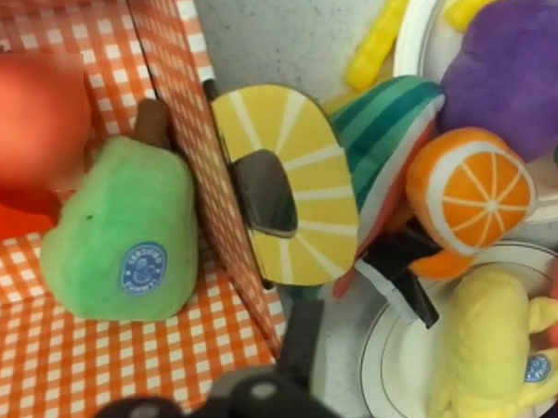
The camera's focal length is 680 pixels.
is the round blue label @ (x=144, y=268) closer than 9 inches to the camera
Yes or no?

No

the depth at the green plush pear @ (x=123, y=214)?

11.5 inches

What's the distance to point (x=365, y=340) from the camera position?

15.8 inches

Where along the depth axis is point (x=433, y=252), counting from the camera?

12.8 inches

What distance separates the round blue label @ (x=144, y=268) from the green plush pear @ (x=123, y=214)?

1.0 inches

